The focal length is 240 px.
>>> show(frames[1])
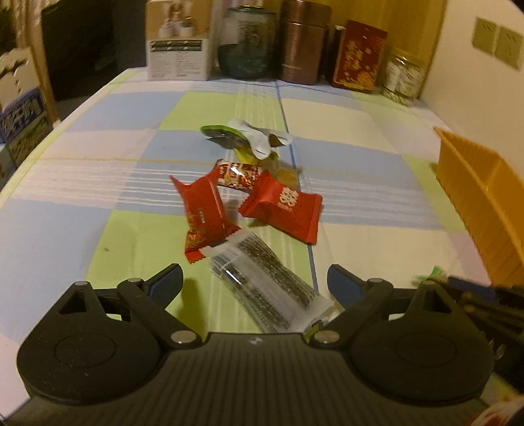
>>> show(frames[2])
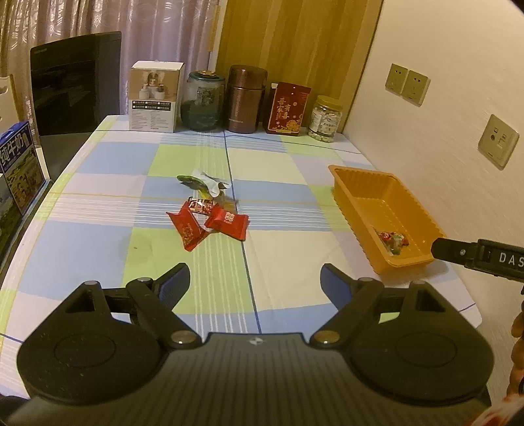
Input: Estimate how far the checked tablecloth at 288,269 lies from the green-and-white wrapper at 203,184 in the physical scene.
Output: about 0.211m
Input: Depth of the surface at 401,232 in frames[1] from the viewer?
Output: about 0.211m
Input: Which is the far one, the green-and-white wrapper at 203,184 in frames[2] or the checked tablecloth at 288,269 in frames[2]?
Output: the green-and-white wrapper
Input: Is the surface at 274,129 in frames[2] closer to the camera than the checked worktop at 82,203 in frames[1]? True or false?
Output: false
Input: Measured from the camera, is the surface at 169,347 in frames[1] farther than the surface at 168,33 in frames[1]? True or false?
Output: false
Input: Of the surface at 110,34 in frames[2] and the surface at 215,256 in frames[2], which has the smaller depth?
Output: the surface at 215,256 in frames[2]
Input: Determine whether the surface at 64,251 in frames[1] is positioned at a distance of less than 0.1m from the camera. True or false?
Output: false
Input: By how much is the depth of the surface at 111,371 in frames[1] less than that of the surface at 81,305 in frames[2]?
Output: 0.030m
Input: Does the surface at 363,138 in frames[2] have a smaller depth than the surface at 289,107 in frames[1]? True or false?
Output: false
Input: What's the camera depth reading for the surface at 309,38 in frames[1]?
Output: about 0.409m
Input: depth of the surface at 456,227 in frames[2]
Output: about 0.420m
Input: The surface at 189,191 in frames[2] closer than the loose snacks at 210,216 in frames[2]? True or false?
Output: false
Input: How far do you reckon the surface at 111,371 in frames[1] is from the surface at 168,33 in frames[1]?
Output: about 0.516m
